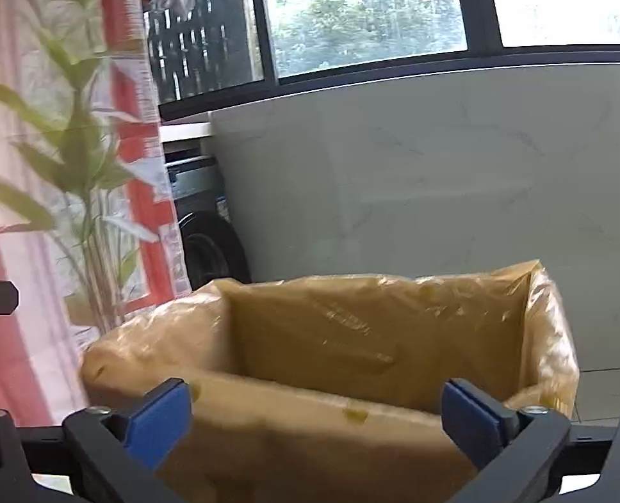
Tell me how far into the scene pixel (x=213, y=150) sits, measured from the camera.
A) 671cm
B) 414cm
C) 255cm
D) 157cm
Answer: D)
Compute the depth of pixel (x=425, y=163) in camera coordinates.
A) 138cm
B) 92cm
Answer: A)
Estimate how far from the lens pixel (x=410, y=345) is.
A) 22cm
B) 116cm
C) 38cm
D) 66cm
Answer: C)
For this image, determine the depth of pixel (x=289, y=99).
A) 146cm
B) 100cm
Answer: A)
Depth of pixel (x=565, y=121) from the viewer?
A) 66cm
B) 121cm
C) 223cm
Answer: B)
